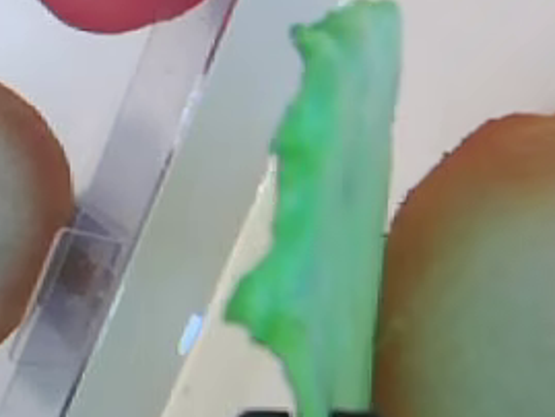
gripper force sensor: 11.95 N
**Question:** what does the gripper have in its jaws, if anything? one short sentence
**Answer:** It's holding a strip of green lettuce.

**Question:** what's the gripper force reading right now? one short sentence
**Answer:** The gripper force reads 11.95 N.

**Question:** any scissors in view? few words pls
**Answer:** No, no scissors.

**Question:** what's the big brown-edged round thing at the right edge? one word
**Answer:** Bun

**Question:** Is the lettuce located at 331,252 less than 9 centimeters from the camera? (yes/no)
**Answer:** No.

